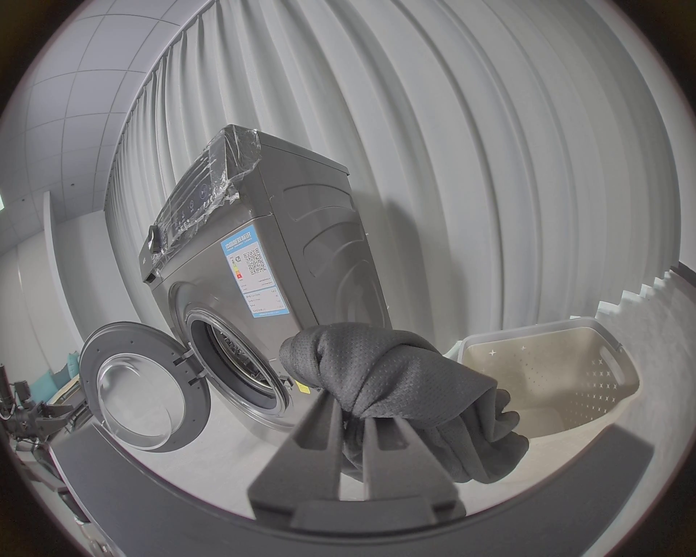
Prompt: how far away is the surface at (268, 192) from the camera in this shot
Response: 20.8 cm.

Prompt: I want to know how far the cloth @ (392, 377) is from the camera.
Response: 6.8 cm.

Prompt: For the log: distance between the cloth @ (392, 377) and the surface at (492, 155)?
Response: 79.1 cm.

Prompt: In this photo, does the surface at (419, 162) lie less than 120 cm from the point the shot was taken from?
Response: Yes.

